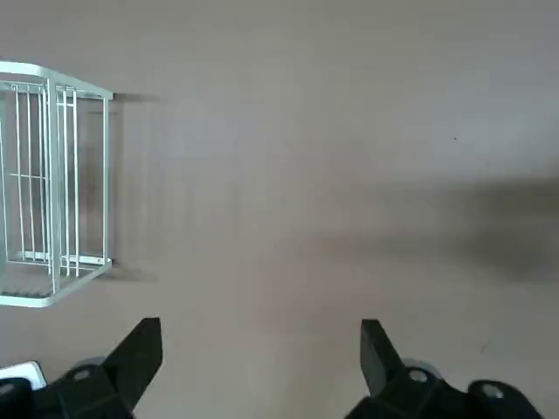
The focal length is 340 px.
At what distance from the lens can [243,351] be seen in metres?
0.652

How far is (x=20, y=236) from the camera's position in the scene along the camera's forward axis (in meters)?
0.622

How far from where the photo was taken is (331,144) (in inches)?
23.04

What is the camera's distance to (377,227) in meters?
0.606

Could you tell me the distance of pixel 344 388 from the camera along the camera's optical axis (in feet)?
2.157

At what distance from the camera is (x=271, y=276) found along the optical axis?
0.626m

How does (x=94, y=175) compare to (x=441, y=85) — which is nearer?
(x=441, y=85)

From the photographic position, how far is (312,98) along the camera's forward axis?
574mm

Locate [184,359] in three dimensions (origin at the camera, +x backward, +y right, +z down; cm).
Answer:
(-65.9, -18.8, 28.4)

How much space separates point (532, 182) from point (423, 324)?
316mm

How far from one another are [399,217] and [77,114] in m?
0.596

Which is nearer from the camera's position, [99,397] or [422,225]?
[99,397]

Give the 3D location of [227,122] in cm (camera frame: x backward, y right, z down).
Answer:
(-58.5, -9.2, -15.8)

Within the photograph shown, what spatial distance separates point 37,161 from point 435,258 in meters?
0.737

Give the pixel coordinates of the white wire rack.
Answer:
(52, 182)

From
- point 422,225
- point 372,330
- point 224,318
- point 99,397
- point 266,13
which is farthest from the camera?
point 224,318

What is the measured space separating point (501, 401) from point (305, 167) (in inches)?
20.64

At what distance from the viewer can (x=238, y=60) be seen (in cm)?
56.8
